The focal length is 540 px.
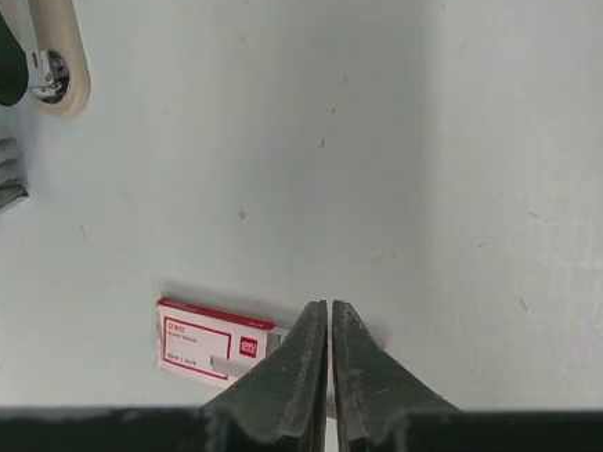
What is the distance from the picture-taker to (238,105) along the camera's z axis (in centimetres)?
27.4

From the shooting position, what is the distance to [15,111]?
0.328 meters

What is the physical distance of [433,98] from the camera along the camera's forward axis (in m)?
0.238

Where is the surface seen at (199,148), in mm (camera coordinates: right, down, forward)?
(-52, -40, 286)

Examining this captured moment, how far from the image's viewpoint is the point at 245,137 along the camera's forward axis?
275 millimetres

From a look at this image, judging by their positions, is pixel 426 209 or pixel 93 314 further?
pixel 93 314

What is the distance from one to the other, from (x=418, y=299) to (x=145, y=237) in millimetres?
154

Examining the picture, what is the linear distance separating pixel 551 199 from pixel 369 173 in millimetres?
81

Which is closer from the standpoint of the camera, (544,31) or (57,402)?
(544,31)

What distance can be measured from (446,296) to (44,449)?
9.08 inches

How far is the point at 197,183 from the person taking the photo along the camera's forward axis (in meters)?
0.289

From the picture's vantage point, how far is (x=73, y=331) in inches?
13.26

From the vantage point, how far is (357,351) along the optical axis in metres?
0.103

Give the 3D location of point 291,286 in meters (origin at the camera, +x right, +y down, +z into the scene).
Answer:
(-0.005, 0.031, 0.277)

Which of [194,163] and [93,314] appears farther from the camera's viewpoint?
[93,314]

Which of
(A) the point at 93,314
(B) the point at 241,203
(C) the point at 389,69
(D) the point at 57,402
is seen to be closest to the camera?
(C) the point at 389,69

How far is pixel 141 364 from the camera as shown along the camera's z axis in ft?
1.053

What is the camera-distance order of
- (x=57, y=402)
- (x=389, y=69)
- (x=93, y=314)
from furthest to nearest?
(x=57, y=402) > (x=93, y=314) > (x=389, y=69)

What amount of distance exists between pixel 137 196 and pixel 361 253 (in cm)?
13.0

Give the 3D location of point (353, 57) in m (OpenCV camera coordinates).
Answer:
(0.024, -0.077, 0.249)

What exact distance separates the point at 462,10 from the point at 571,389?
17.3 cm

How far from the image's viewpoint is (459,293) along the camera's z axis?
0.245 meters
